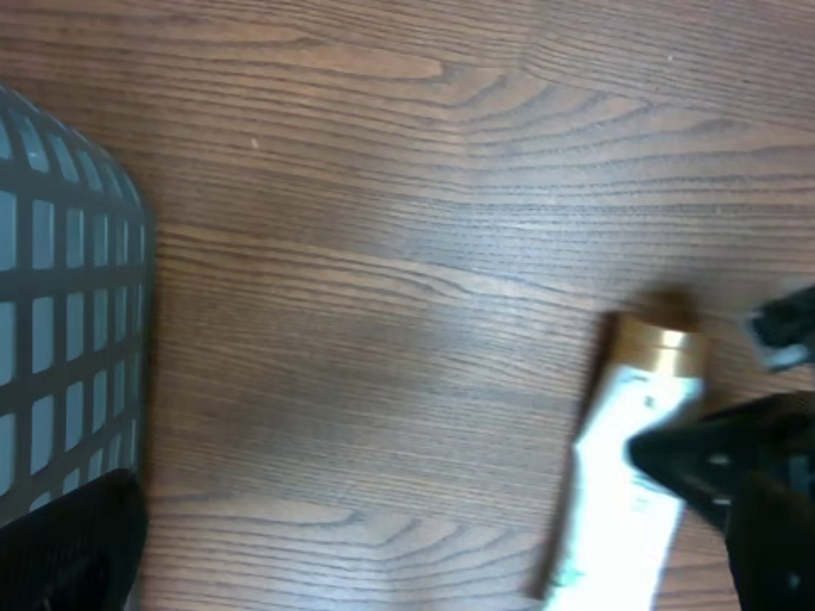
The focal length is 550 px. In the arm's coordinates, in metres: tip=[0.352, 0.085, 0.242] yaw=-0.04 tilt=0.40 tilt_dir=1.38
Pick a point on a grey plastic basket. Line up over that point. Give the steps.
Grey plastic basket: pixel (21, 245)
Going straight down, the gripper lands at: (400, 338)
Gap right in the picture: about -0.128 m
Gap up in the picture: about 0.049 m
Picture right, in the arm's axes = (cos(yaw), sin(yaw)) = (cos(-0.04), sin(-0.04)) = (0.999, -0.040)
Picture up, in the arm's axes = (-sin(yaw), cos(yaw)) = (0.040, 0.999)
Move = gap right * picture right + gap up * picture up = -0.128 * (0.999, -0.040) + 0.049 * (0.040, 0.999) = (-0.126, 0.054) m
New position = tip + move = (0.352, 0.085) + (-0.126, 0.054) = (0.226, 0.139) m
Distance to move = sqrt((-0.126)^2 + 0.054^2) = 0.137 m
Lined up to begin with (within 0.02 m)? 0.137 >= 0.02, so no
